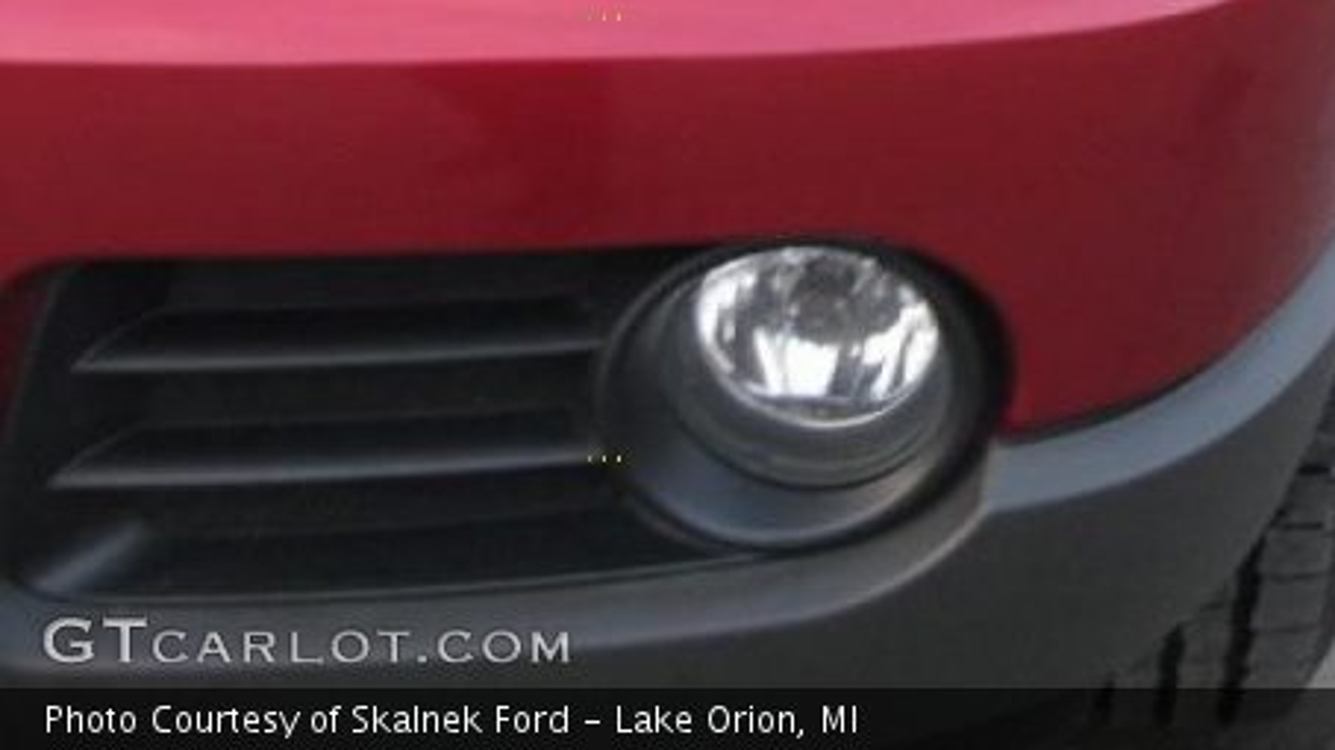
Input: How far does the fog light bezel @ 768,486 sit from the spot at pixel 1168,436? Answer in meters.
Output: approximately 0.16 m
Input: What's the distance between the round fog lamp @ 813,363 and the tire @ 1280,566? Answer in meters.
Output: approximately 0.40 m
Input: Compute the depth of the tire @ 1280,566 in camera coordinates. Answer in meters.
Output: approximately 1.85 m
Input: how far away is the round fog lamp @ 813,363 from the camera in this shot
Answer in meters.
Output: approximately 1.53 m
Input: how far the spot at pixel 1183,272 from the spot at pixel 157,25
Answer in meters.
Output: approximately 0.39 m
